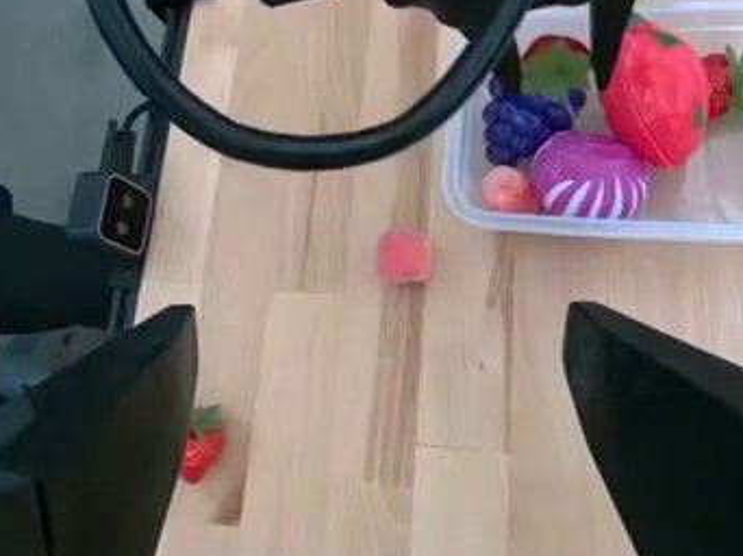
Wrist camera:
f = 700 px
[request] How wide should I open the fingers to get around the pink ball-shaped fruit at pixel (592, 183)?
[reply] 2.2 in
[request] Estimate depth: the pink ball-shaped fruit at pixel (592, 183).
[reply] 13.0 in
